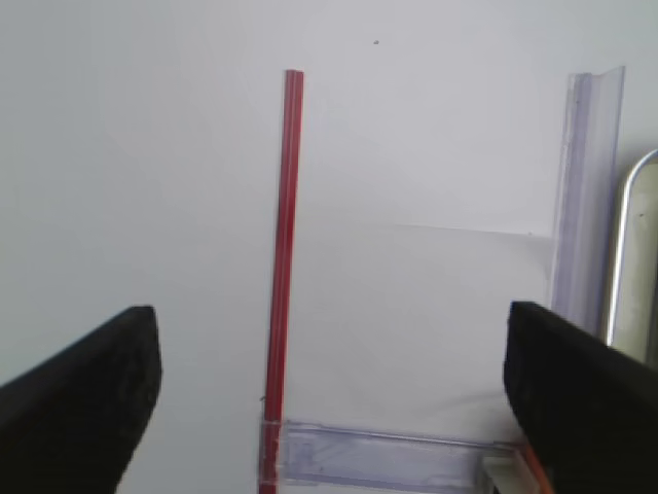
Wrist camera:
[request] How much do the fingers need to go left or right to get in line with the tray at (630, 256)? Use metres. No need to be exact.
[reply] It's 0.17 m to the right.
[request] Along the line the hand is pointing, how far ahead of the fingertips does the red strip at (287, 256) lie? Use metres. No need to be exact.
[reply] The red strip at (287, 256) is 0.17 m ahead.
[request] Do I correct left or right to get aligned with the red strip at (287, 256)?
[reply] Left, judging by the image.
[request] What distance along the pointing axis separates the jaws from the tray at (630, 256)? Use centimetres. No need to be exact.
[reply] 16 cm along the approach axis.
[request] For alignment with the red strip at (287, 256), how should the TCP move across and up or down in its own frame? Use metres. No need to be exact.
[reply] You'd move 0.03 m to the left and 0.06 m down.
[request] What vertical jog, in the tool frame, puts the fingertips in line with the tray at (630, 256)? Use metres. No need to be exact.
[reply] In the gripper's frame, the vertical correction needed to align with the tray at (630, 256) is 0.05 m down.
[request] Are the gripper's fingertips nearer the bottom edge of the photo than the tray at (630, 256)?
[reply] Yes.
